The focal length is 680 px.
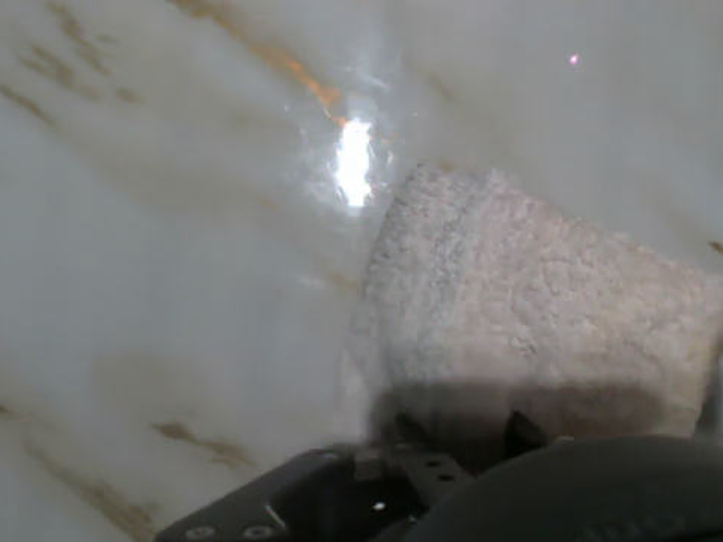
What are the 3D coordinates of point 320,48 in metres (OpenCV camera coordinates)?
(-0.017, -0.092, 0.282)

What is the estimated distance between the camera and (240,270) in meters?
0.281

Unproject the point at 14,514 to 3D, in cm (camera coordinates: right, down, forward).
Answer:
(-14.5, 10.1, 28.1)

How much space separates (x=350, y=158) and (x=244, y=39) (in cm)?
6.6

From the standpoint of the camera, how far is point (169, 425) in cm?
28.1

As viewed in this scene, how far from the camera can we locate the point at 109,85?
0.281 m

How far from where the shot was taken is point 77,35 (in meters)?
0.281

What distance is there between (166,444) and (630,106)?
9.29 inches

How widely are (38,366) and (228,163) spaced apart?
0.116 metres

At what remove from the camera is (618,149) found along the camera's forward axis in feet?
0.924

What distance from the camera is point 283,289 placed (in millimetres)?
281

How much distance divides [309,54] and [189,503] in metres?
0.192

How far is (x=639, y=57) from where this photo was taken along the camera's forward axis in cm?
28.2

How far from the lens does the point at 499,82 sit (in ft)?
0.925

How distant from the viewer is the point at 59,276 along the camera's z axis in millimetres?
281

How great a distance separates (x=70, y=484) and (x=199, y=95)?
0.170 metres

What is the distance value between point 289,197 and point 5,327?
13.0 centimetres

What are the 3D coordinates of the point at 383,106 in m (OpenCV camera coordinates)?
(0.009, -0.068, 0.282)
